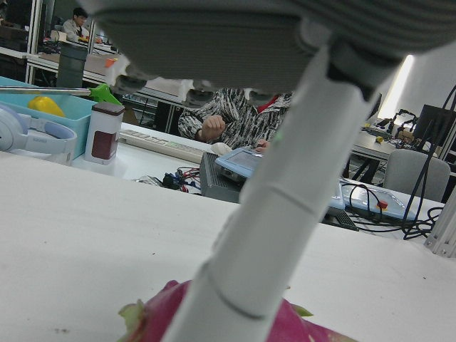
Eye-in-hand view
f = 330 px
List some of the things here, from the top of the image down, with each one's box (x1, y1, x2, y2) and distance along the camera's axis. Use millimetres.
- gray trash bin: [56, 42, 88, 88], 969 mm
- light blue plastic bin: [0, 77, 96, 158], 902 mm
- yellow toy: [28, 96, 65, 117], 791 mm
- white headphones: [0, 104, 77, 160], 527 mm
- white keyboard: [120, 130, 206, 164], 974 mm
- pink dragon fruit: [118, 280, 354, 342], 192 mm

